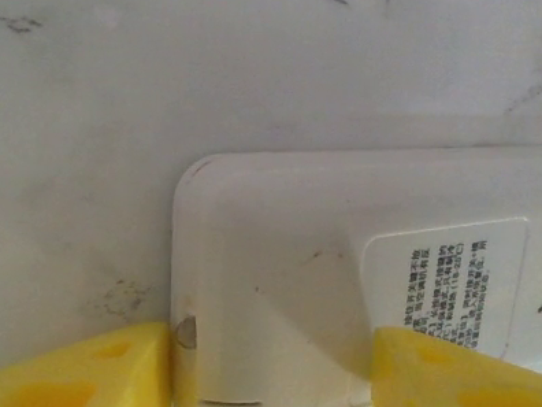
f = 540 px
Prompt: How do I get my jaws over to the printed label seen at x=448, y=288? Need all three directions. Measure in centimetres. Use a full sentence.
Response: The gripper-frame move from the fingertips to the printed label seen at x=448, y=288 is 3.1 centimetres to the right, 0.9 centimetres up and 0.7 centimetres forward.

